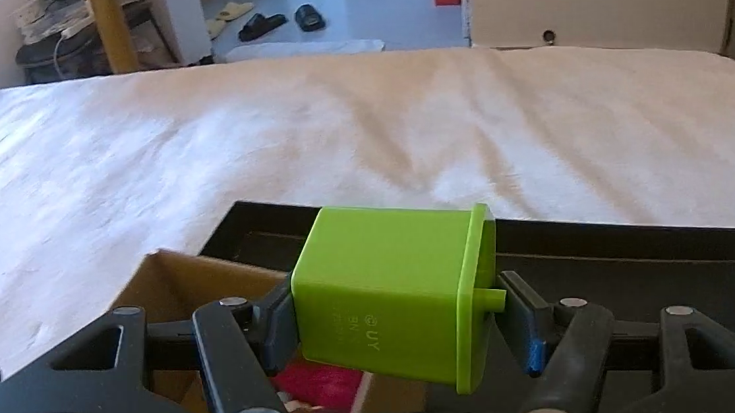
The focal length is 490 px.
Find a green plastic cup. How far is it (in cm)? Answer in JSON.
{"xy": [391, 294], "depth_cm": 10.8}
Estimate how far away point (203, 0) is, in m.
2.766
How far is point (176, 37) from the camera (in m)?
1.755
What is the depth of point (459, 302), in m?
0.104
